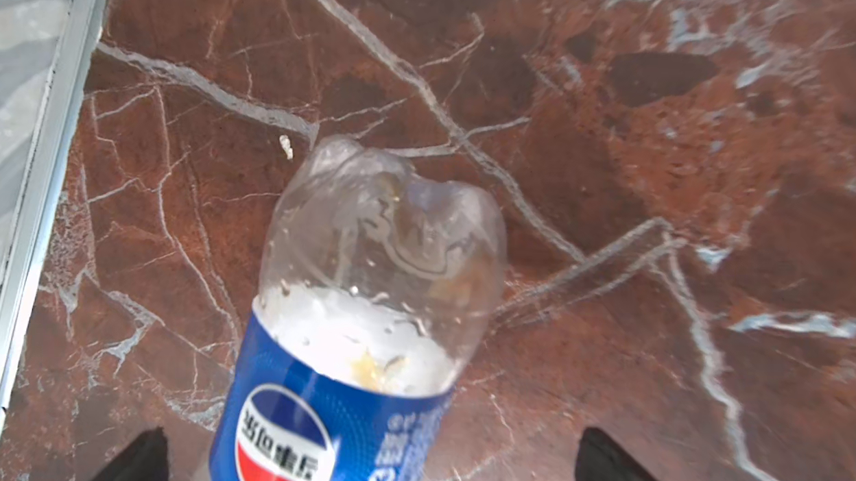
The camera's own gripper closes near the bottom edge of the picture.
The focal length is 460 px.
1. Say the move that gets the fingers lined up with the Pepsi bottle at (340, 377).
0.6 centimetres to the left, 0.9 centimetres up
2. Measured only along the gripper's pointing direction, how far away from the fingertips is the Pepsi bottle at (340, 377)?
1.3 centimetres
